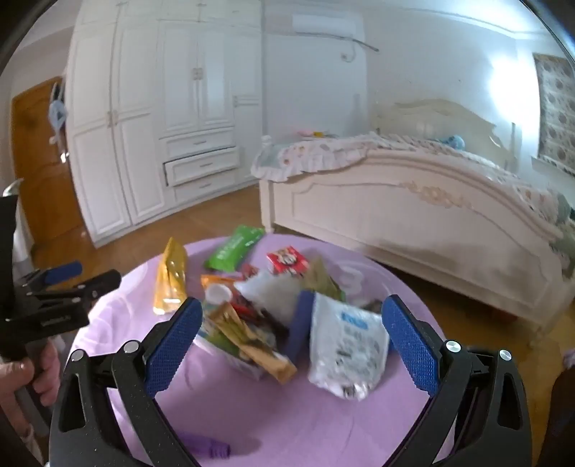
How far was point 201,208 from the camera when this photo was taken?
2.06 m

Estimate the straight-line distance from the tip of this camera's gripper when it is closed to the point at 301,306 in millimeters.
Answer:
103

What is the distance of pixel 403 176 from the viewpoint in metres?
0.81

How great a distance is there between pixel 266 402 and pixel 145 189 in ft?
6.72

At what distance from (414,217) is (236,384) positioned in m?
0.93

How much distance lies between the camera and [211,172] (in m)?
2.15

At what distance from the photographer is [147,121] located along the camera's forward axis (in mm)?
1445

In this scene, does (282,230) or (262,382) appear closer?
(262,382)

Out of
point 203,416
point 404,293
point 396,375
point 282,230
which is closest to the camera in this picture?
point 203,416

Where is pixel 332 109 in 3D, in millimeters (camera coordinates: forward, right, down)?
(2493, 567, -1696)

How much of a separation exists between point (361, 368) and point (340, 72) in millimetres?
3151

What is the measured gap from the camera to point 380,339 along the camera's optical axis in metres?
0.20

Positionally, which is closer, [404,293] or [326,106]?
[404,293]

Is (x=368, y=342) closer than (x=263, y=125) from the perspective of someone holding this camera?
Yes

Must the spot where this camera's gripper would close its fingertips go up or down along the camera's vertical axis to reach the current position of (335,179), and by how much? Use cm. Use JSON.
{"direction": "up", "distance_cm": 32.5}

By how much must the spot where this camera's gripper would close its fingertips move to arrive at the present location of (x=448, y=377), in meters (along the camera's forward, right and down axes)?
(-0.083, 0.050, 0.007)

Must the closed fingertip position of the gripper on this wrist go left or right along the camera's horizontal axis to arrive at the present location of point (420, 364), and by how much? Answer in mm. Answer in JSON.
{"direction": "right", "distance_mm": 50}

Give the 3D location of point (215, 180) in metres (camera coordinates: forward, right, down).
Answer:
(2.248, -0.792, -0.637)

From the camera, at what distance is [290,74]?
2208 mm

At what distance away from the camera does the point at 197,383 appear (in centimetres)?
19.9

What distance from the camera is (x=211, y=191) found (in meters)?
2.25

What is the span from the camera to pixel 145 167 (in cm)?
159.6

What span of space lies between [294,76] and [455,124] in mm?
2065

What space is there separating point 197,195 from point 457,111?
3159 millimetres

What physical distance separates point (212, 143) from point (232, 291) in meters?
2.20

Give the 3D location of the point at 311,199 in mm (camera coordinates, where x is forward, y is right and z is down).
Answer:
(1173, 122, -216)

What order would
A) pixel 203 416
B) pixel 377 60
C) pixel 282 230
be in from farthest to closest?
pixel 377 60, pixel 282 230, pixel 203 416
